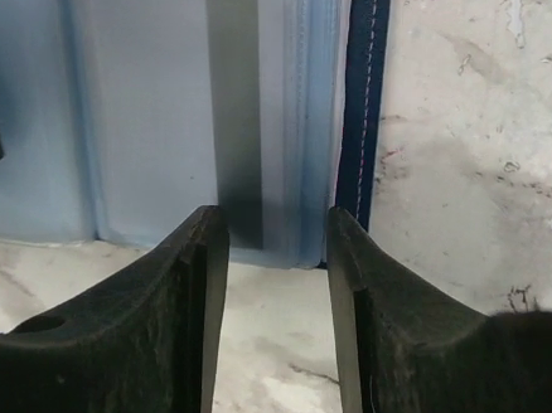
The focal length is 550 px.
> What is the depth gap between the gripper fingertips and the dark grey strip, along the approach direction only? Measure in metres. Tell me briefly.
About 0.026 meters.
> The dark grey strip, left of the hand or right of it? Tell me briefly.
Left, as far as I can tell.
